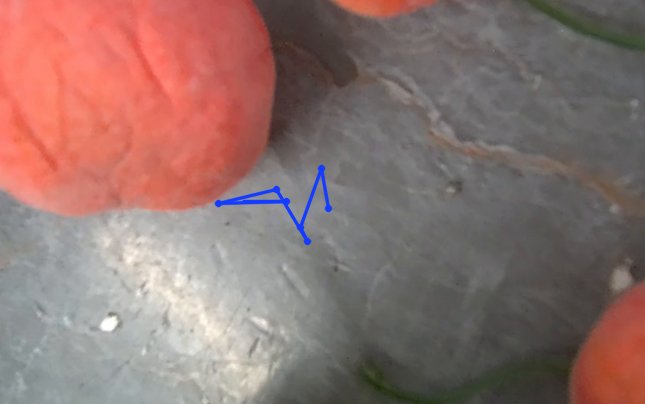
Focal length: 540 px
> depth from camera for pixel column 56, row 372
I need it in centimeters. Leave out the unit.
11.0
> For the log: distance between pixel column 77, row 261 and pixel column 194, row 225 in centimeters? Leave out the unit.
2.5
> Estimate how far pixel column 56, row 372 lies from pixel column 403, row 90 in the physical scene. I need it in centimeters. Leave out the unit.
8.5
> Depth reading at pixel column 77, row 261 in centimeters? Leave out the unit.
10.7
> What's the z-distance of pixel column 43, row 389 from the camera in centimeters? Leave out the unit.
11.1
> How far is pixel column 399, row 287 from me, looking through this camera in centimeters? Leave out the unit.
9.6
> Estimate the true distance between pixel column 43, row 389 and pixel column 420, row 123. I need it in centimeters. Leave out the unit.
8.9
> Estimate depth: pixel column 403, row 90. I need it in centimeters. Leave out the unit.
9.2
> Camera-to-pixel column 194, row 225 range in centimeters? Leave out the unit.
10.2
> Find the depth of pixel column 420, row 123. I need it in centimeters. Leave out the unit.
9.2
